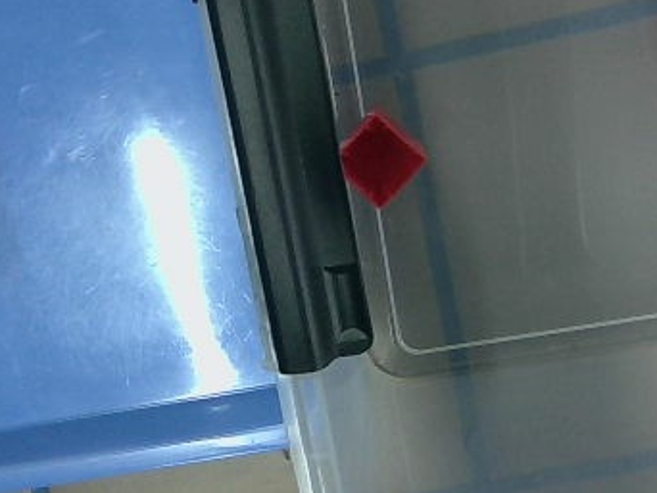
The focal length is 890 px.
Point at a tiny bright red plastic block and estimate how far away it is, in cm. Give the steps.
Location: (381, 156)
Endpoints: (355, 133), (405, 183)
Span in pixels = sqrt((405 - 355)^2 + (183 - 133)^2) = 71 px
True span ≈ 3.1 cm
Depth = focal length * true span / span in pixels = 890 * 3.1 / 71 = 38.9 cm
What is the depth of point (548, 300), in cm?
46.0
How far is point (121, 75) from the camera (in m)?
0.45
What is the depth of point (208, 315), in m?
0.47
